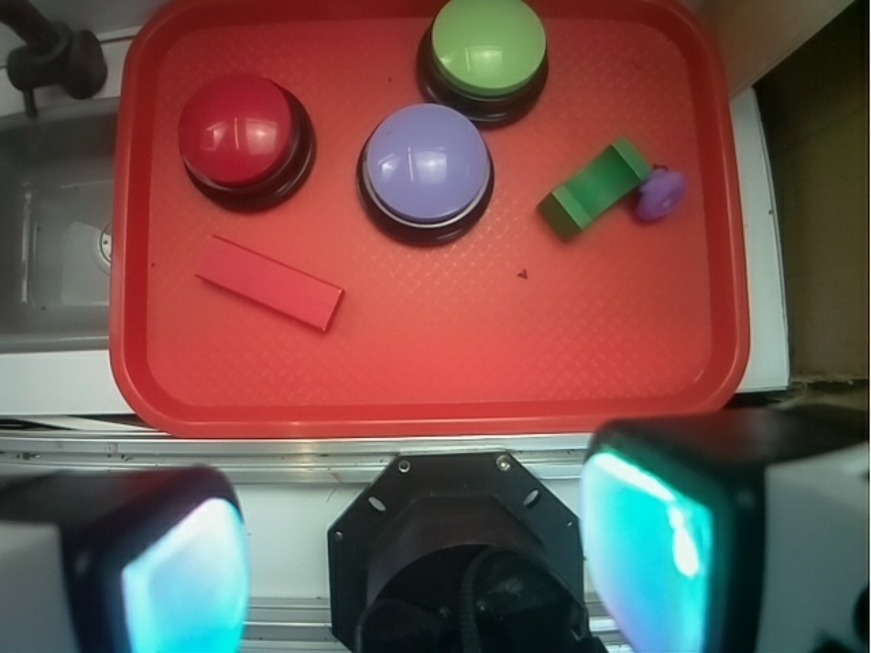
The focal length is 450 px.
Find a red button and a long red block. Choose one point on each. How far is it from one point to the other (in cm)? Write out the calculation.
Red button: at (237, 125), depth ≈ 26.2 cm
Long red block: at (232, 265), depth ≈ 28.2 cm
Gap across the image ≈ 8.2 cm
Depth gap = 28.2 - 26.2 = 2.0 cm
Straight-line distance = sqrt(gap across the image^2 + depth gap^2) = sqrt(8.2^2 + 2.0^2) = 8.4 cm
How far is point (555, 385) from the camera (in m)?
0.289
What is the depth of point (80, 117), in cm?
30.0
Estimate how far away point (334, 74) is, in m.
0.298
